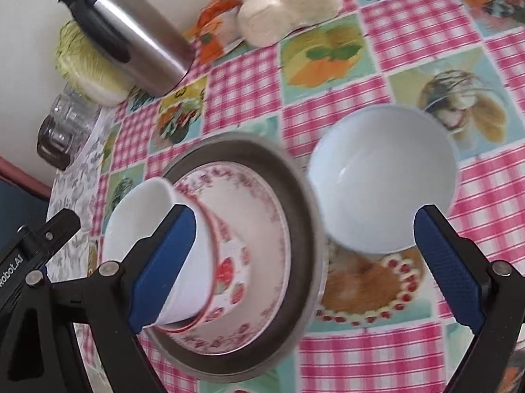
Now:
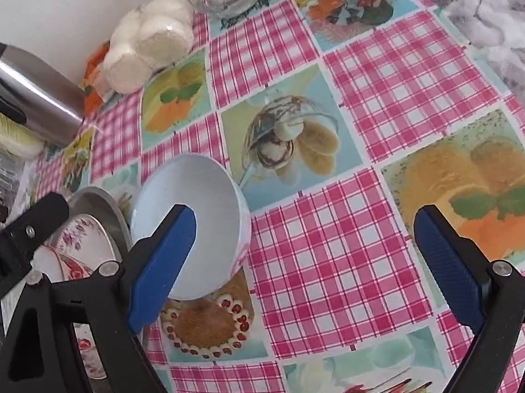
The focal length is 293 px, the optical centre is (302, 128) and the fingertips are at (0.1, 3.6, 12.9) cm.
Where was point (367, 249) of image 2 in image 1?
out of view
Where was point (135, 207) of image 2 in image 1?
[314, 155]
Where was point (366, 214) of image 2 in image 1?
out of view
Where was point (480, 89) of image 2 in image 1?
out of view
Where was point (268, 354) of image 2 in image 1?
[432, 314]
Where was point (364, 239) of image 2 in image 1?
out of view
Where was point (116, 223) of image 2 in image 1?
[279, 172]
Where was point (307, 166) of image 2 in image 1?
[481, 133]
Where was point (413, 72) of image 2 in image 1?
out of view
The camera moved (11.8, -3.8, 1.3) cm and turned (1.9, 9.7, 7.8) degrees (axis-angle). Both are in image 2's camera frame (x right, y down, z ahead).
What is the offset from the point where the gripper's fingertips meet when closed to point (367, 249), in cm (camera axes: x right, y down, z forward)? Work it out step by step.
Match in image 1: out of view, so can't triangulate
Estimated depth ≈ 19.5 cm
Right of the camera ≈ 4.7 cm
Down from the camera ≈ 8.8 cm
From the fingertips = (right, down, depth) - fingertips = (4.7, 8.8, 19.5) - (0.1, 3.6, 12.9) = (4.6, 5.2, 6.6) cm
Between the fingers? no
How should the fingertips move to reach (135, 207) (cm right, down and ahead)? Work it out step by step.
Match in image 1: (314, 155)
Lens distortion: too large to triangulate
Estimated depth ≈ 21.7 cm
Right of the camera ≈ -14.4 cm
Down from the camera ≈ 6.9 cm
From the fingertips = (right, down, depth) - fingertips = (-14.4, 6.9, 21.7) - (0.1, 3.6, 12.9) = (-14.5, 3.3, 8.8) cm
Between the fingers? no
